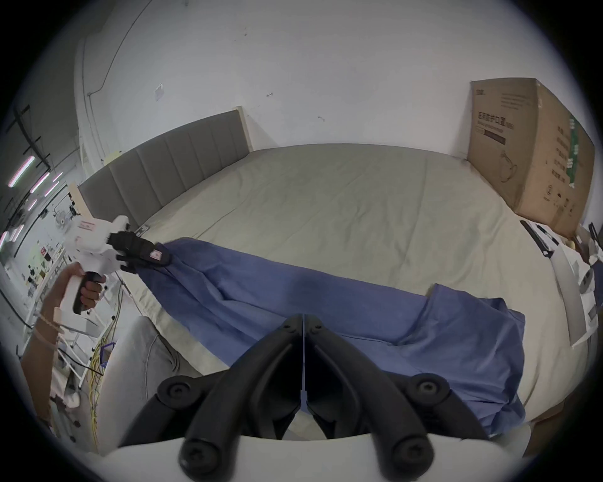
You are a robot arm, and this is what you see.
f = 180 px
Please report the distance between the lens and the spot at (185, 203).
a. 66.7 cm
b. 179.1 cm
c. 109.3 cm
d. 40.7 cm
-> a.
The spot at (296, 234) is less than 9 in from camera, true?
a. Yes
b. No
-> b.
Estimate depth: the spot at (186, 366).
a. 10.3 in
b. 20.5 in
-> a.
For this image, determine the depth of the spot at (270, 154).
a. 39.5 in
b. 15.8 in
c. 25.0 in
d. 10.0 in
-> a.
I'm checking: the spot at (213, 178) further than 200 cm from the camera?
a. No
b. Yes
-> a.
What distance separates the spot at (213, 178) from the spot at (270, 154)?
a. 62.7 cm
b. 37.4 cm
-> b.
